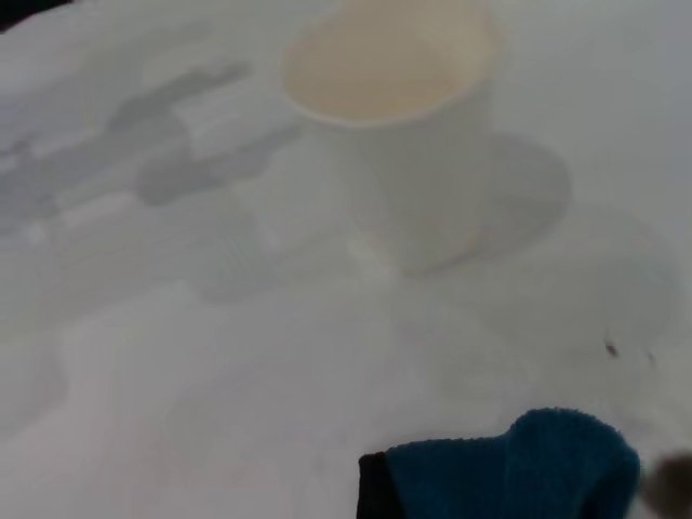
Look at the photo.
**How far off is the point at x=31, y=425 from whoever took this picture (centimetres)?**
approximately 27.7 cm

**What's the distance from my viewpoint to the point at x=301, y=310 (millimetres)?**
approximately 292 mm

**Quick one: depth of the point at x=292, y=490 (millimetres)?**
approximately 241 mm

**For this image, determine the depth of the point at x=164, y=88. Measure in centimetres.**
approximately 41.9 cm

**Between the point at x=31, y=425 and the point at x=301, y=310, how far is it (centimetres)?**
approximately 12.2 cm

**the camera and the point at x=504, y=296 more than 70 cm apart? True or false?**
false

